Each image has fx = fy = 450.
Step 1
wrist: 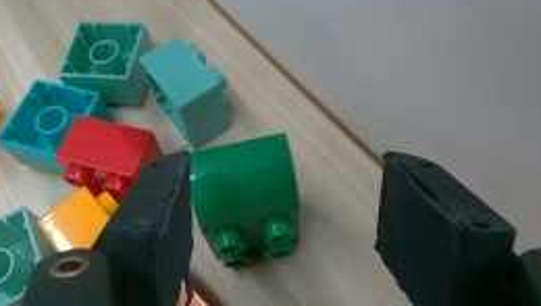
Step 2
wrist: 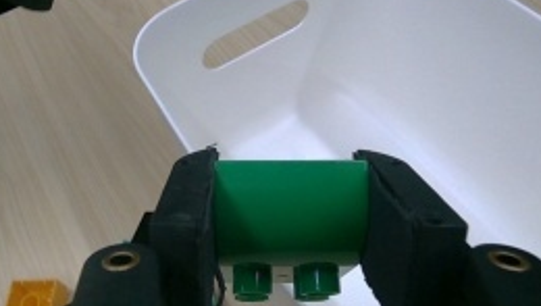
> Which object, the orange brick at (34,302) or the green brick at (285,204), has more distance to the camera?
The orange brick.
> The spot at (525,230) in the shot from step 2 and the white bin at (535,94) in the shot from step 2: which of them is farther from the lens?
The spot at (525,230) in the shot from step 2.
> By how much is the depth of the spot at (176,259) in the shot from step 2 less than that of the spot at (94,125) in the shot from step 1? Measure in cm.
9.0 cm.
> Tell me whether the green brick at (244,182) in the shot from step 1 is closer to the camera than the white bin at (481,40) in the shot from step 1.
No.
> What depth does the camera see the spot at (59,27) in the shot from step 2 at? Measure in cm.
~45.5 cm.
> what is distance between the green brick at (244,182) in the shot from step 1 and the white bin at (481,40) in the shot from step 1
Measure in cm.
~7.1 cm.
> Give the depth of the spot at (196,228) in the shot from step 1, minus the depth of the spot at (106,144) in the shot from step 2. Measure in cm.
-20.3 cm.
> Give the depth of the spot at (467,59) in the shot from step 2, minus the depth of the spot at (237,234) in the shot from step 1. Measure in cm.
13.6 cm.
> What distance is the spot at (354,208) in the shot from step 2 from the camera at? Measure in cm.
~8.8 cm.
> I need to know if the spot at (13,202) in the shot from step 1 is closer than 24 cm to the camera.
Yes.
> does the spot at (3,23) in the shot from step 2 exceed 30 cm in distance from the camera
Yes.
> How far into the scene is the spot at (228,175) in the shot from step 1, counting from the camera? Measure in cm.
~13.3 cm.
